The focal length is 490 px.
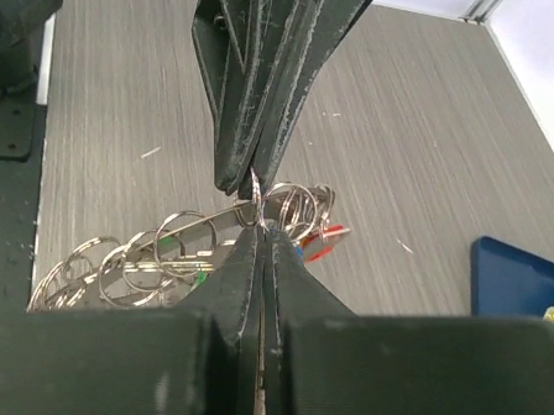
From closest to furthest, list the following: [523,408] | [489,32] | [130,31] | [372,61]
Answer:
[523,408]
[130,31]
[372,61]
[489,32]

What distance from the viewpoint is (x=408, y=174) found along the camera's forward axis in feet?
1.969

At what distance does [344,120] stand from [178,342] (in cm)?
58.8

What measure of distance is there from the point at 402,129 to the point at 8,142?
46.1cm

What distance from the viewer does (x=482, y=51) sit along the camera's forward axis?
2.629ft

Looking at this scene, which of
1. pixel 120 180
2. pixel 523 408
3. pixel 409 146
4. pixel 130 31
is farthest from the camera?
pixel 409 146

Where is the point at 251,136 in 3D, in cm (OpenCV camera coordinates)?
(-0.8, -2.3, 15.3)

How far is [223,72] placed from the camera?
183 mm

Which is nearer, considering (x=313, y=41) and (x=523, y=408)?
(x=523, y=408)

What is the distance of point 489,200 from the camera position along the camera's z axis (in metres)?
0.625

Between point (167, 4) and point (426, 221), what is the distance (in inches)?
16.58

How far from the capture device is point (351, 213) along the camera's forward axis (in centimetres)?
54.1

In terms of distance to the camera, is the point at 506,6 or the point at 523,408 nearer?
the point at 523,408

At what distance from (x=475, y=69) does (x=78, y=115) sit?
60.6 centimetres

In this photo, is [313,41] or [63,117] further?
[63,117]

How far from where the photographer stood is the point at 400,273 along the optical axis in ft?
1.716

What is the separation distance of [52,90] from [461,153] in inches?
20.10

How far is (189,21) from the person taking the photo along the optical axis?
603 millimetres

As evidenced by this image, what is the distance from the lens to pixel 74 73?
50.7 cm

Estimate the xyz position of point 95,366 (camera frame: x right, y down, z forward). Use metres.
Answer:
(-0.012, 0.011, 0.034)

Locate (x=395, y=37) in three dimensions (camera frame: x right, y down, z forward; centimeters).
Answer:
(18.3, -26.4, 73.7)

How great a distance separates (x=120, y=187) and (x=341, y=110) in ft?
0.975

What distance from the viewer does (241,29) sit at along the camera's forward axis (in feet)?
0.549
